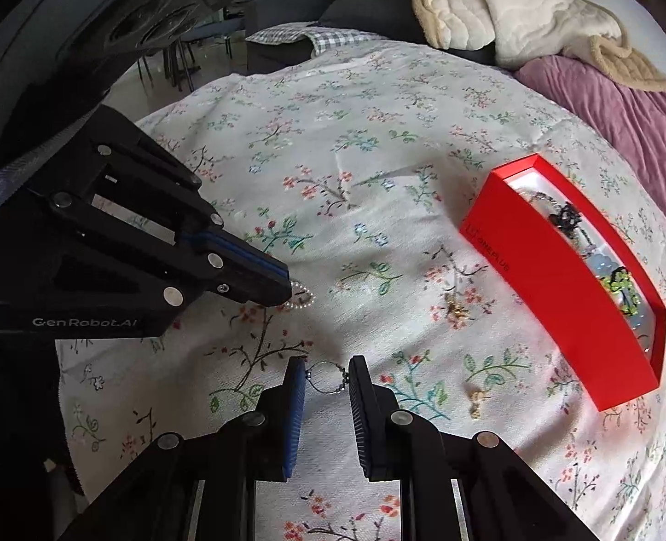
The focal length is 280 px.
Input: Estimate depth: pixel column 255, row 217. (in cm)
Output: 18
Input: When you look at this picture and think about how far things are from the camera, which would you say is nearer, pixel column 153, row 136 or pixel column 225, row 234?
Output: pixel column 225, row 234
Input: the depth at pixel column 491, row 309 (cm)?
Output: 15
